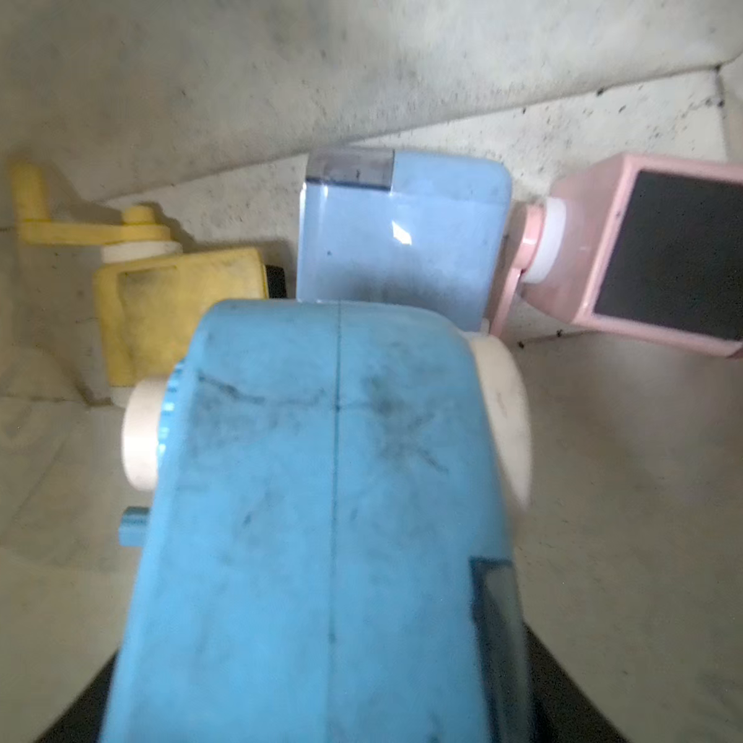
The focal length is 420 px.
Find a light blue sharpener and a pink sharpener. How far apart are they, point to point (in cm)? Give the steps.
Light blue sharpener: at (399, 215), depth ≈ 15.2 cm
Pink sharpener: at (672, 251), depth ≈ 13.8 cm
Offset across the image ≈ 9.0 cm
Depth offset = 15.2 - 13.8 = 1.4 cm
Distance = sqrt(offset across the image^2 + depth offset^2) = sqrt(9.0^2 + 1.4^2) = 9.1 cm
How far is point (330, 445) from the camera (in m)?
0.07
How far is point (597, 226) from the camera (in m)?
0.15
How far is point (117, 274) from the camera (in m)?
0.18
